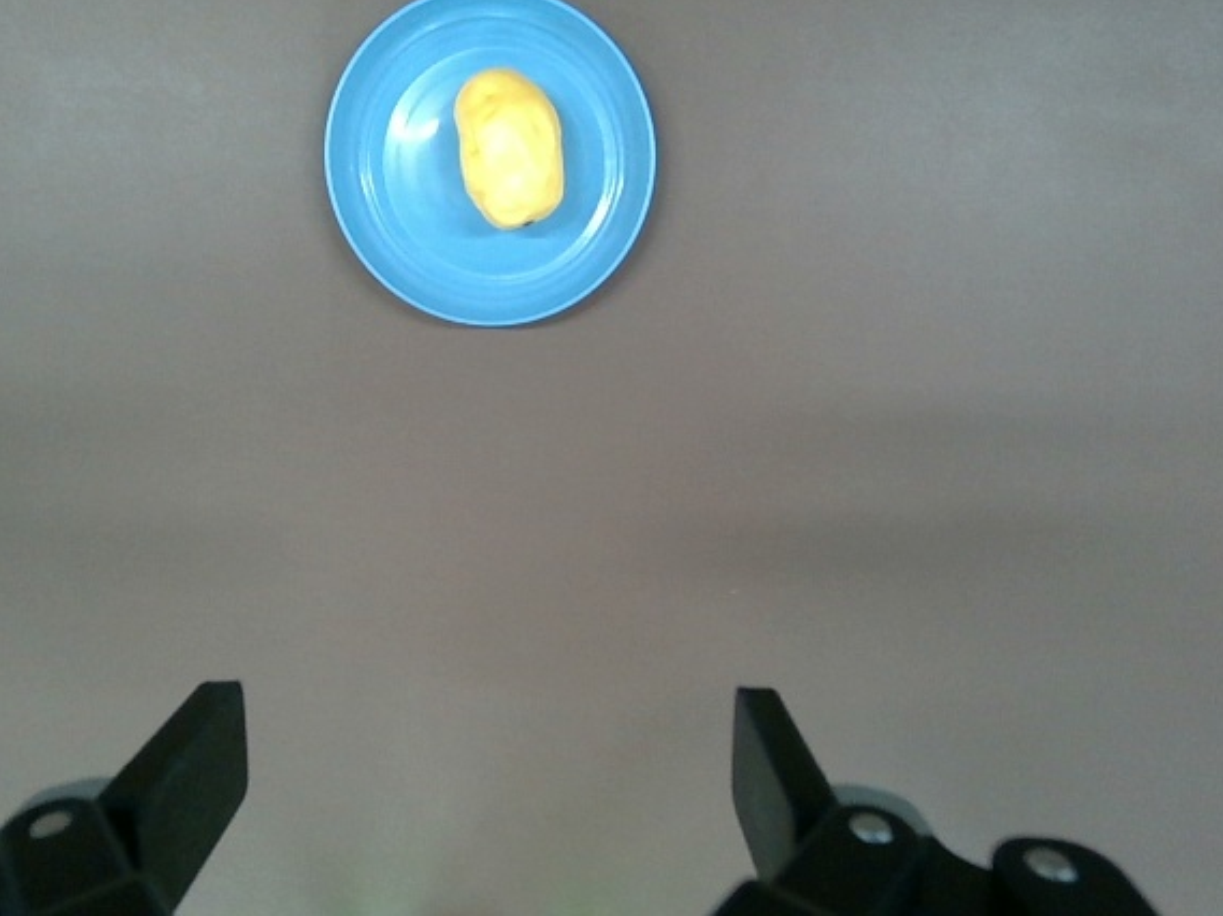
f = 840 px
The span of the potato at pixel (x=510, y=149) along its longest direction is 9.0 cm.
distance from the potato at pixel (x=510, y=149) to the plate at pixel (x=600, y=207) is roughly 7.3 cm
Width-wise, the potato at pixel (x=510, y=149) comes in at 5.9 cm.
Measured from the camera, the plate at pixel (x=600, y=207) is 51.5 cm away.
